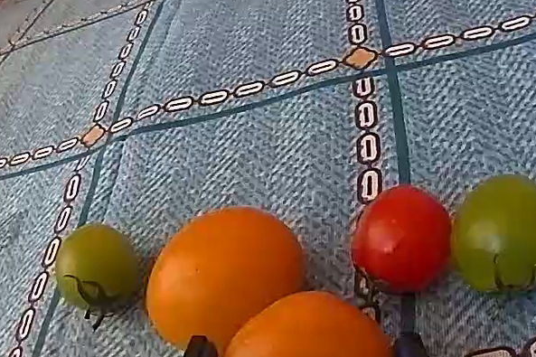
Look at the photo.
If someone looked at this image through the back of the sheet, on which side of the green fruit at 508,241 would they see the red tomato at 402,233, right or left? -> right
If I nudge the red tomato at 402,233 closer to the green fruit at 508,241, which way does it travel in the photo, right or left? -> right
